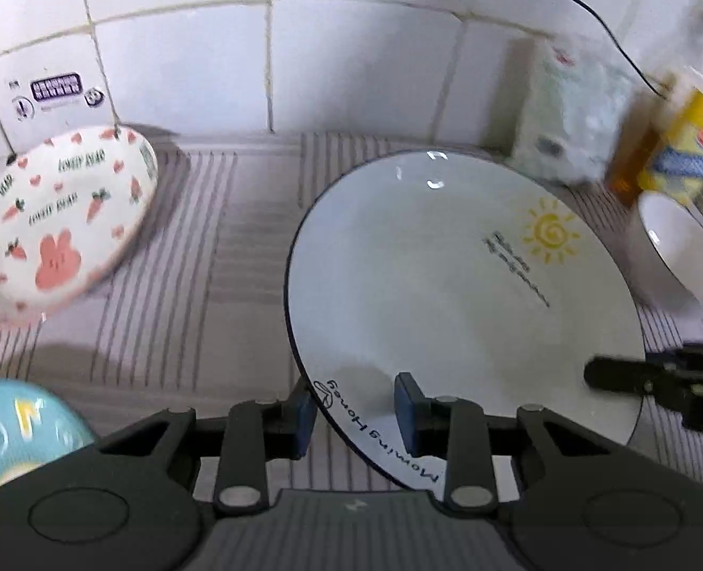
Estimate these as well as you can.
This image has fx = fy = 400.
sensor-to-surface at (x=507, y=218) distance: 8 inches
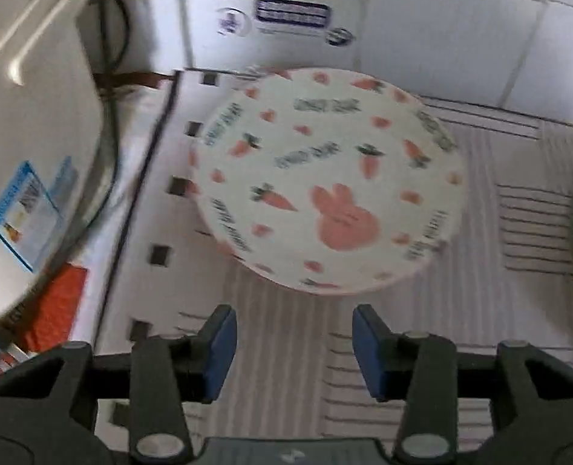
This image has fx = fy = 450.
sensor-to-surface at (x=164, y=136) distance: 13 inches
